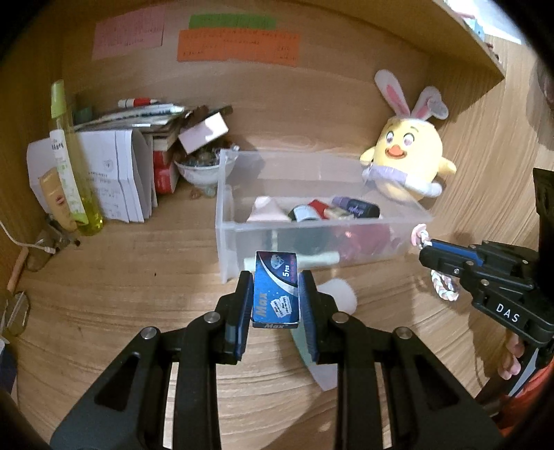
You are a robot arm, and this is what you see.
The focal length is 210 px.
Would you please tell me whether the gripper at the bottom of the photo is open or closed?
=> Closed around an item
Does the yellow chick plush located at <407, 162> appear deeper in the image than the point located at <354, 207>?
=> yes
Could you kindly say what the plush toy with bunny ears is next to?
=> The clear plastic bin
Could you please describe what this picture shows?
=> A black gripper holds a small dark blue item above a cluttered wooden surface with a clear plastic bin, a bottle, papers and a yellow plush toy with bunny ears, while another black device is visible on the right.
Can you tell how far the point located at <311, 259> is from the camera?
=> The camera is 9 inches from the point located at <311, 259>.
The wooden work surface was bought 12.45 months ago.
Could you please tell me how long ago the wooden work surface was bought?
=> The wooden work surface was bought 12.45 months ago.
